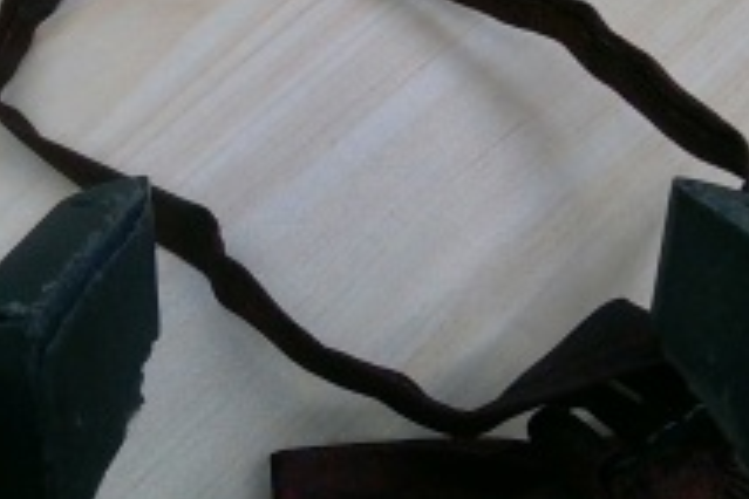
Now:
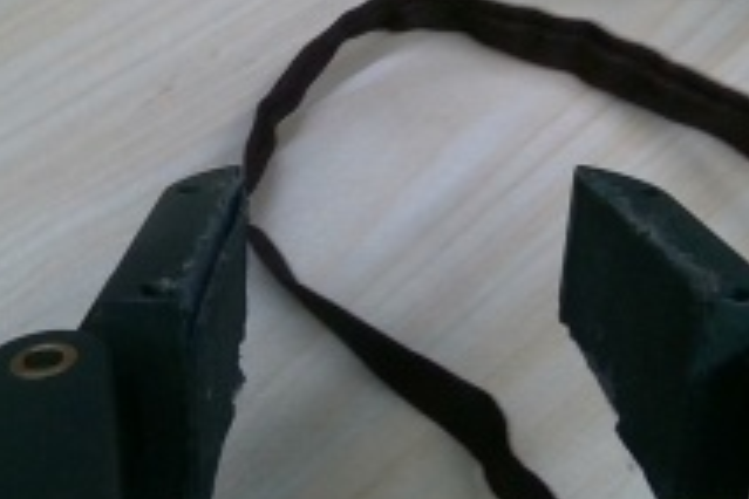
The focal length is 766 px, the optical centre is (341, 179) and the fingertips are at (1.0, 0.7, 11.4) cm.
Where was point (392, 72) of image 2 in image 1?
out of view
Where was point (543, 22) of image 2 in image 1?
out of view
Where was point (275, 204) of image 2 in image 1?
[32, 89]
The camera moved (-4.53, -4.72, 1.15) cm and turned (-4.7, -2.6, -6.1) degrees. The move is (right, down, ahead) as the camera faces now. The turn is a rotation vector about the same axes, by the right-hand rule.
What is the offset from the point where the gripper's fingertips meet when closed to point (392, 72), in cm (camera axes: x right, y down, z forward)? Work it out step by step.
In image 1: out of view, so can't triangulate
Depth by eye ≈ 17.6 cm
Right of the camera = (x - centre x) * depth / focal length = (392 - 341) * 17.6 / 766 = 1.2 cm
Down from the camera = (y - centre y) * depth / focal length = (72 - 179) * 17.6 / 766 = -2.5 cm
From the fingertips = (right, down, depth) - fingertips = (1.2, -2.5, 17.6) - (1.0, 0.7, 11.4) = (0.2, -3.2, 6.2) cm
Would closing now pinch that exact spot? no
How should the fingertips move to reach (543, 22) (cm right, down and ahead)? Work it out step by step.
In image 1: out of view, so can't triangulate
Depth by eye ≈ 17.4 cm
Right of the camera = (x - centre x) * depth / focal length = (543 - 341) * 17.4 / 766 = 4.6 cm
Down from the camera = (y - centre y) * depth / focal length = (22 - 179) * 17.4 / 766 = -3.6 cm
From the fingertips = (right, down, depth) - fingertips = (4.6, -3.6, 17.4) - (1.0, 0.7, 11.4) = (3.6, -4.3, 6.0) cm
Would closing now pinch that exact spot? no
